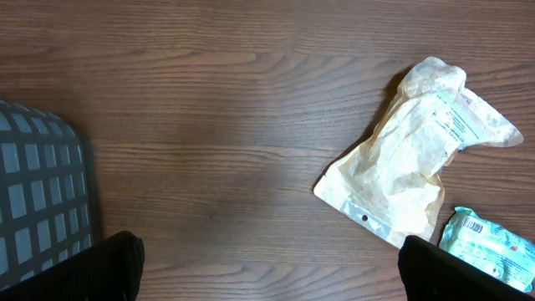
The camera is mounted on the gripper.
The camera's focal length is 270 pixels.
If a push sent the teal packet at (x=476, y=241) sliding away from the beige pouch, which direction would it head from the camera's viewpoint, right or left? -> Right
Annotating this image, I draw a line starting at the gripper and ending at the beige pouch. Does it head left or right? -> Right
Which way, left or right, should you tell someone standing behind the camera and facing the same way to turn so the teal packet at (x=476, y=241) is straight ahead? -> Right
